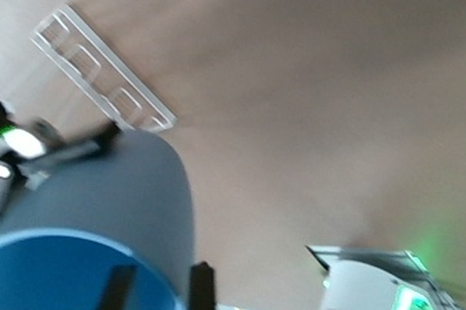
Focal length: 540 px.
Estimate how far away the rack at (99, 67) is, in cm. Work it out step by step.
Physical size ~ 24.0 cm
Opposite edges: (46, 19), (158, 131)
Size in the image = sqrt((158 - 46)**2 + (131 - 19)**2) = 158 px
Distance from the camera = focal length * physical size / size in the image = 540 * 24.0 / 158 = 82.0 cm
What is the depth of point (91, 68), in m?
0.825
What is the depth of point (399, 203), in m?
0.663
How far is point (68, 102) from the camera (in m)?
0.960
